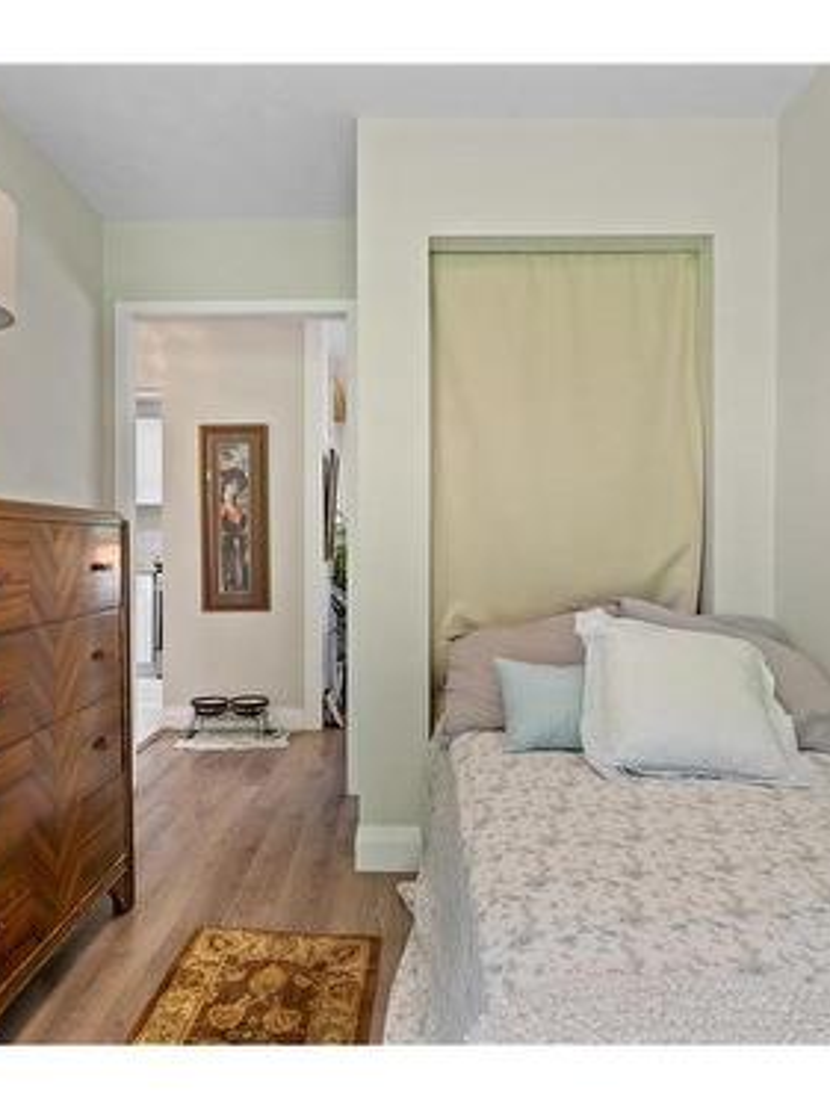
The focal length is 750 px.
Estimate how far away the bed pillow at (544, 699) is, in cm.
199.7
